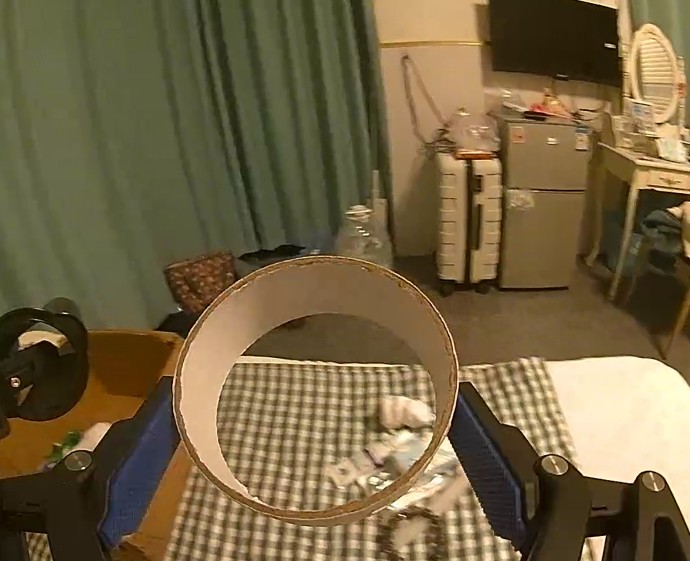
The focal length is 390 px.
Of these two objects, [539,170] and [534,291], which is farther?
[534,291]

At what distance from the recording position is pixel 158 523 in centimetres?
33.6

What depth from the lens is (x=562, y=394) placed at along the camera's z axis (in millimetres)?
478

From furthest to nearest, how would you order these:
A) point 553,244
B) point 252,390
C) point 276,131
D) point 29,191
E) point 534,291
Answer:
1. point 276,131
2. point 534,291
3. point 553,244
4. point 29,191
5. point 252,390

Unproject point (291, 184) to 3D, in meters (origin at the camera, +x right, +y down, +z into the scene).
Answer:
(-0.298, -0.538, 2.113)

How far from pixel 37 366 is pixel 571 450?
537 millimetres

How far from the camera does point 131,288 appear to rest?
134.1cm

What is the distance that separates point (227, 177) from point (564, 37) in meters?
1.948

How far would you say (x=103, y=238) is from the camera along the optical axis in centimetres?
116.7

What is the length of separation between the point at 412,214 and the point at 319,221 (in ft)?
1.782

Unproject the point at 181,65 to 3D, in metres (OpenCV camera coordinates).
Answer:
(-0.792, -1.070, 1.576)

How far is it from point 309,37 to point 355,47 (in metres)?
0.249

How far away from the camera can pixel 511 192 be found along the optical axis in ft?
4.913

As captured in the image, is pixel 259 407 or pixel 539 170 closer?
pixel 259 407

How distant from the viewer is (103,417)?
0.517m

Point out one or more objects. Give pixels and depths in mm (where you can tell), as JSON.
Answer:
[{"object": "box", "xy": [130, 367], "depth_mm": 505}, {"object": "wide cardboard ring", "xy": [318, 392]}, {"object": "bead bracelet", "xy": [409, 539]}]

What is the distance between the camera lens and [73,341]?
0.531ft

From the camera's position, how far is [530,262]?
1.646m
